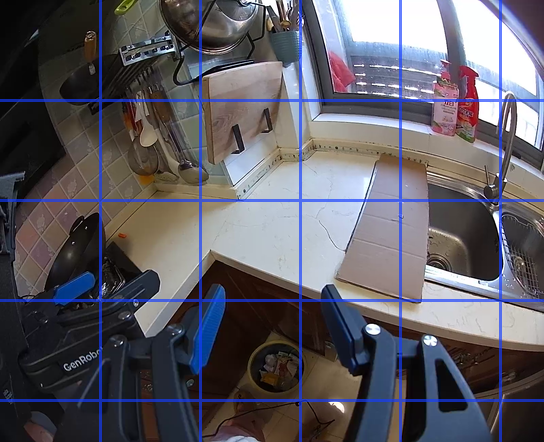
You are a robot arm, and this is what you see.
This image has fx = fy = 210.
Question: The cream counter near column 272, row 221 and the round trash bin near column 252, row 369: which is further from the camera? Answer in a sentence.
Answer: The round trash bin is further.

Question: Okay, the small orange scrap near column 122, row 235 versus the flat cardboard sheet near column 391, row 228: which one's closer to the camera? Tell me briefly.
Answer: Going with the flat cardboard sheet.

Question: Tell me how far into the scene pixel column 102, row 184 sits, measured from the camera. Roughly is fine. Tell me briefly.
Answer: Close to 626 millimetres.

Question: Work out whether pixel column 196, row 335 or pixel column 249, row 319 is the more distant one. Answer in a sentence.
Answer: I think pixel column 249, row 319.

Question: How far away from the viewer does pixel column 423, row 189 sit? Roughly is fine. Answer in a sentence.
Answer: I'd say 452 millimetres.

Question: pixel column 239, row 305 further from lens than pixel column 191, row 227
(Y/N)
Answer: Y

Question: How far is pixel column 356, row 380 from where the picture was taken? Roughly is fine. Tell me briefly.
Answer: Depth: 745 millimetres.

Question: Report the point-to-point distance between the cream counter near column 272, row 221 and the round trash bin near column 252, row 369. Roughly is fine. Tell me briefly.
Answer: 635 millimetres or so.

